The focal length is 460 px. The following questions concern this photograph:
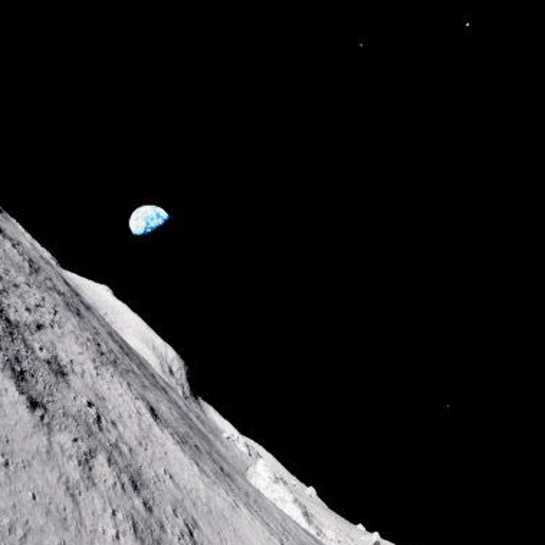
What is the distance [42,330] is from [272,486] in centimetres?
5200

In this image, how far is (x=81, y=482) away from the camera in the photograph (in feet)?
49.8

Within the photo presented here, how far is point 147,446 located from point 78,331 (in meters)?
19.2

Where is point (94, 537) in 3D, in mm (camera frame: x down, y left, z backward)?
(8374, 5635, -12940)

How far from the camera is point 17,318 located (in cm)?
2609

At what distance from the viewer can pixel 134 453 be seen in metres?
22.8

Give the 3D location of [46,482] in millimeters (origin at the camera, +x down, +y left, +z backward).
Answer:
(6765, 7271, -13316)

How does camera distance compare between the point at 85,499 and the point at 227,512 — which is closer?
the point at 85,499

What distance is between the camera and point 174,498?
864 inches

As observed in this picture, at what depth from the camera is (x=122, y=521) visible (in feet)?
50.2

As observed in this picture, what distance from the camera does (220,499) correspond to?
96.4 ft

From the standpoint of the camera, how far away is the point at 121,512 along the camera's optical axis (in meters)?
15.8

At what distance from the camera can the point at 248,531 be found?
27754 mm

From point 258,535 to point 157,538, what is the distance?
48.4 feet

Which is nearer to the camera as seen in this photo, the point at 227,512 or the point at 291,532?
the point at 227,512

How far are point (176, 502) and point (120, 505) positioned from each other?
241 inches

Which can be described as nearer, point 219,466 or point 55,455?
point 55,455

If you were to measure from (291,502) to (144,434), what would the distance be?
4659 centimetres

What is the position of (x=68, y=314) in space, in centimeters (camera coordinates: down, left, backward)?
(450, 2109, -4553)

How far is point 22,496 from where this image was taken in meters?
11.7

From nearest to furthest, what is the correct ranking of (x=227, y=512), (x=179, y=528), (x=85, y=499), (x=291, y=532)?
1. (x=85, y=499)
2. (x=179, y=528)
3. (x=227, y=512)
4. (x=291, y=532)

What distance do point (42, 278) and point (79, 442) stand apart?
39350mm

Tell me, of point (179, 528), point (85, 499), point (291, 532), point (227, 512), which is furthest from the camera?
point (291, 532)
